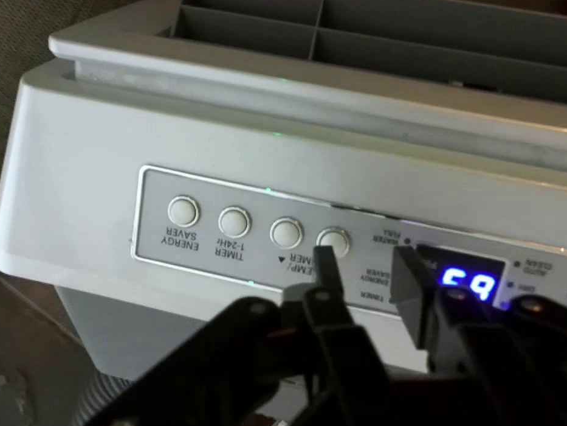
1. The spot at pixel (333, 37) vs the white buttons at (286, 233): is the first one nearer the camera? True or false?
False.
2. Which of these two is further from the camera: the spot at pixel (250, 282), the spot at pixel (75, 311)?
The spot at pixel (75, 311).
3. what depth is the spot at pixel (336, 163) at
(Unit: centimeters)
20.2 centimetres.
